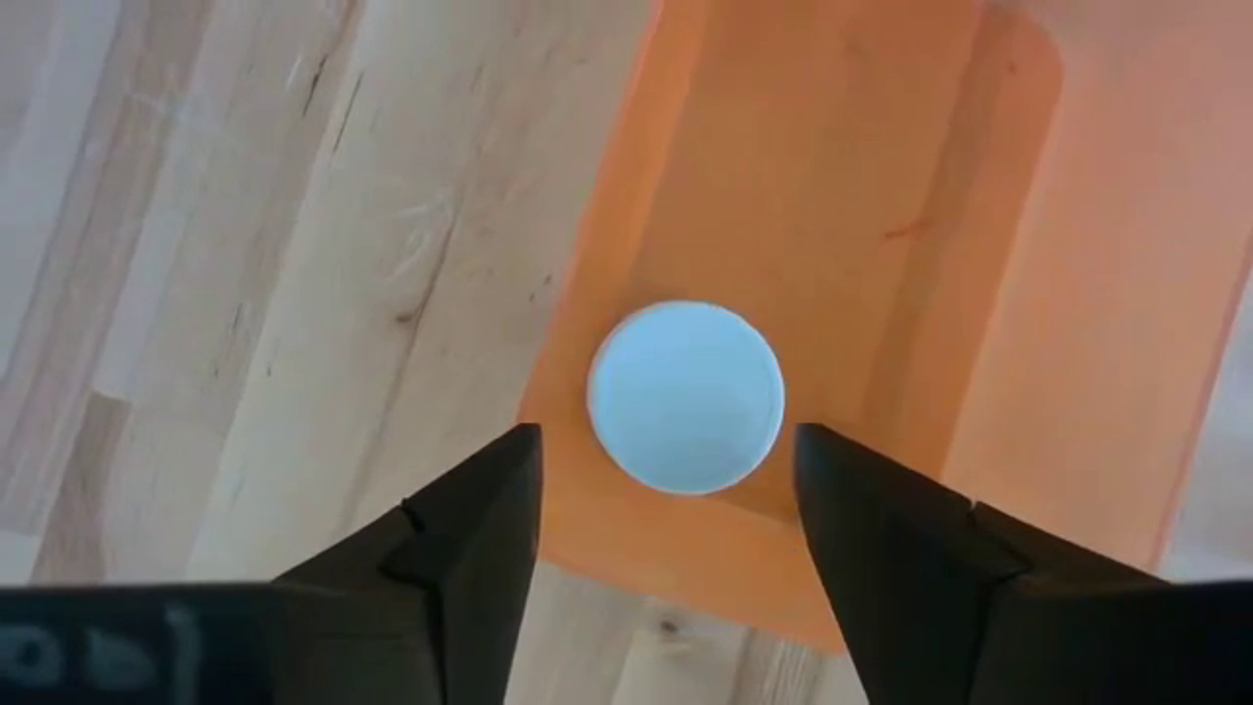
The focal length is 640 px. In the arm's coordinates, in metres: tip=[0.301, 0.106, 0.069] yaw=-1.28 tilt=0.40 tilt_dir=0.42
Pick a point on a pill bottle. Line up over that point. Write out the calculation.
Pill bottle: at (686, 396)
Spot straight below the gripper: (681, 452)
Offset right in the picture ≈ 0.001 m
Offset up in the picture ≈ 0.011 m
Picture right, in the arm's axes = (cos(yaw), sin(yaw)) = (cos(-1.28), sin(-1.28)) = (0.287, -0.958)
Picture up, in the arm's axes = (-sin(yaw), cos(yaw)) = (0.958, 0.287)
Move = offset right × picture right + offset up × picture up = 0.001 × (0.287, -0.958) + 0.011 × (0.958, 0.287) = (0.011, 0.002) m
Goal = tip + move = (0.301, 0.106) + (0.011, 0.002) = (0.312, 0.108) m
Length of the move = √(0.011² + 0.002²) = 0.011 m
Lined up to begin with (within 0.02 m)? 0.011 < 0.02, so yes
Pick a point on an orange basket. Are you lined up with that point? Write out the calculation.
Orange basket: at (862, 216)
Spot straight below the gripper: (681, 452)
Offset right in the picture ≈ 0.057 m
Offset up in the picture ≈ 0.062 m
Picture right, in the arm's axes = (cos(yaw), sin(yaw)) = (cos(-1.28), sin(-1.28)) = (0.287, -0.958)
Picture up, in the arm's axes = (-sin(yaw), cos(yaw)) = (0.958, 0.287)
Move = offset right × picture right + offset up × picture up = 0.057 × (0.287, -0.958) + 0.062 × (0.958, 0.287) = (0.076, -0.037) m
Goal = tip + move = (0.301, 0.106) + (0.076, -0.037) = (0.377, 0.069) m
Length of the move = √(0.076² + (-0.037)²) = 0.085 m
Lined up (within 0.02 m)? 0.085 ≥ 0.02, so no
